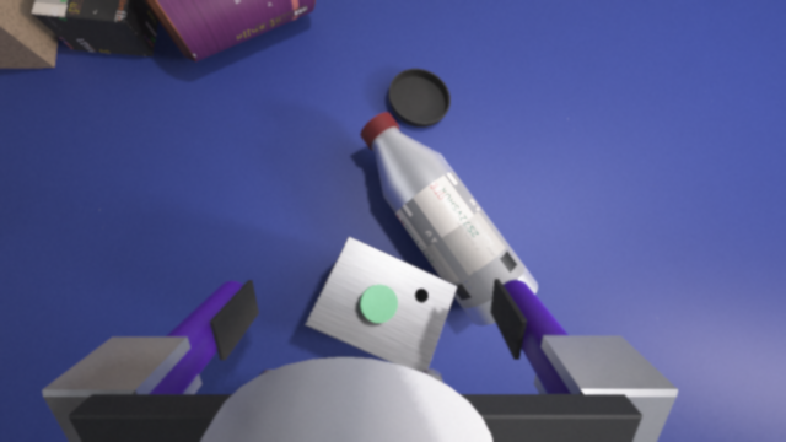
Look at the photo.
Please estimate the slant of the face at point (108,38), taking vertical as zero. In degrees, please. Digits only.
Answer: 0
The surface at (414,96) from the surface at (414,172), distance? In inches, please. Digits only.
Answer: 4.6
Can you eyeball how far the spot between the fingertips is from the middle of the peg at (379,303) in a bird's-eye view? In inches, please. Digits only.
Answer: 0.3
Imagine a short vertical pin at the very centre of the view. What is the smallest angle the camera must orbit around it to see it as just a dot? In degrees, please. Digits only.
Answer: 17
